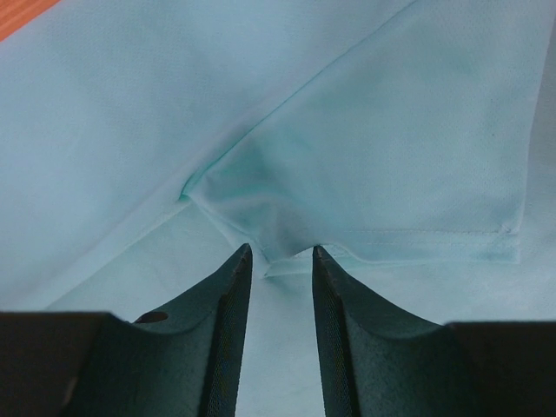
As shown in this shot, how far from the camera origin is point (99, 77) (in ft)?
0.517

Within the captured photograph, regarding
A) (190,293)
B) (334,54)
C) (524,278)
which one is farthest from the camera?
(524,278)

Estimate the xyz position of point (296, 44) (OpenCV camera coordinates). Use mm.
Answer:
(6, -77, 155)

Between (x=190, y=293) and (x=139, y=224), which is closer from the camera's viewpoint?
(x=190, y=293)

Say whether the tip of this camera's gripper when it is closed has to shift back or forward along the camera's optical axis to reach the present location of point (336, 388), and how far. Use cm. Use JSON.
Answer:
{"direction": "back", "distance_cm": 6.8}

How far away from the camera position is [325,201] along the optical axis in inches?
6.56

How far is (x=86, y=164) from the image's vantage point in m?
0.165

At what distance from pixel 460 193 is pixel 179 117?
14.3 centimetres

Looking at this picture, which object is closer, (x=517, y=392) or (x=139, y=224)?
(x=517, y=392)

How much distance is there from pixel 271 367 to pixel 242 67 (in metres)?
0.159

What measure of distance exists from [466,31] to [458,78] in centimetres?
2.1

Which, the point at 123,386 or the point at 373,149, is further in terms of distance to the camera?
the point at 373,149

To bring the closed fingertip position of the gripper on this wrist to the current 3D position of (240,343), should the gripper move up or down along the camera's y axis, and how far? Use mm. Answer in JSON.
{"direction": "down", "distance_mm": 23}

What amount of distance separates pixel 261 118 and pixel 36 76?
0.353 feet

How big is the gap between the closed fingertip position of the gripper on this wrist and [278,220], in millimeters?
23

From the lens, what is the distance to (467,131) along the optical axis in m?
0.162

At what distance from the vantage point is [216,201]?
0.526ft

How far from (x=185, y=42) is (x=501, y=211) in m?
0.177

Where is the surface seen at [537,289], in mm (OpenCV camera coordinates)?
(140, 43, 184)

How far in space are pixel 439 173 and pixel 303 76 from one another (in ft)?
0.265

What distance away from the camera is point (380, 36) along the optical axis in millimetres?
155

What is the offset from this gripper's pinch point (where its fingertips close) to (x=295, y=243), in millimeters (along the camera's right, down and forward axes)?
(7, -4, 20)

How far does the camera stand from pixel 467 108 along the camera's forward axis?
0.159m

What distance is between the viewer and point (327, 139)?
16.0 centimetres

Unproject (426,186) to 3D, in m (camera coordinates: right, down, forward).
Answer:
(0.070, -0.012, 0.166)

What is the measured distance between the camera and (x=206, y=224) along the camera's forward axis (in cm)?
16.9

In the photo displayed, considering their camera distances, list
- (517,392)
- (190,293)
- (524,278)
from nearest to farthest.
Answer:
(517,392) → (190,293) → (524,278)
